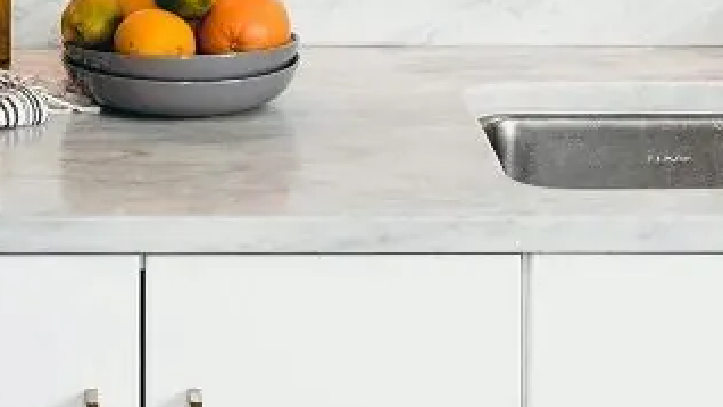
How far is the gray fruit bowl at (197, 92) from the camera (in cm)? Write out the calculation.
Endpoints: (71, 82), (292, 79)
True size ≈ 19.3 cm
Size in the image = √((292 - 71)² + (82 - 79)²) = 221 px
Focal length ≈ 2620 px
Distance from the camera = focal length × true size / size in the image = 2620 × 19.3 / 221 = 228.8 cm
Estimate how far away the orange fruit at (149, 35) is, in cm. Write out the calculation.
Endpoints: (114, 32), (194, 32)
True size ≈ 7.0 cm
Size in the image = 194 - 114 = 80 px
Distance from the camera = focal length × true size / size in the image = 2620 × 7.0 / 80 = 229.2 cm
